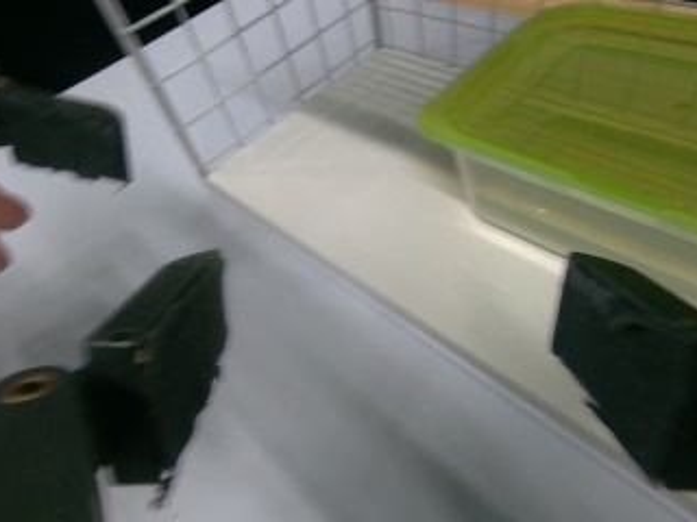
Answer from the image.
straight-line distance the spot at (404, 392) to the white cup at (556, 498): Can't see any white cup
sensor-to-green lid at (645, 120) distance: 8.7 inches
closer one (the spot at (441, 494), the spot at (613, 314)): The spot at (613, 314)
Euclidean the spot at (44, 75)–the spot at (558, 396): 21.8 inches
